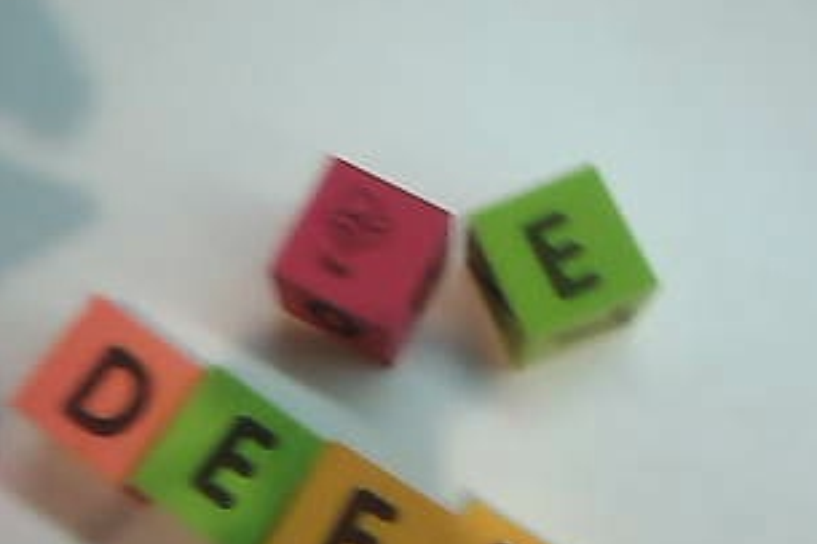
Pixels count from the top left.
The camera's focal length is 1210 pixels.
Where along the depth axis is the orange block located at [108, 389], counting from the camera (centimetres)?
It's 42.6 cm away.
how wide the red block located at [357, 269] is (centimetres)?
About 5.4 cm, judging by the image.
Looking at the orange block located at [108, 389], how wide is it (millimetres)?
Roughly 50 mm.
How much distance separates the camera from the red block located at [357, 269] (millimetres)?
434 mm, roughly.
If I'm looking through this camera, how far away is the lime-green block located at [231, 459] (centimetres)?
It's about 41.7 cm away.
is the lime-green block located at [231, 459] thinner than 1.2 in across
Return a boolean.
false
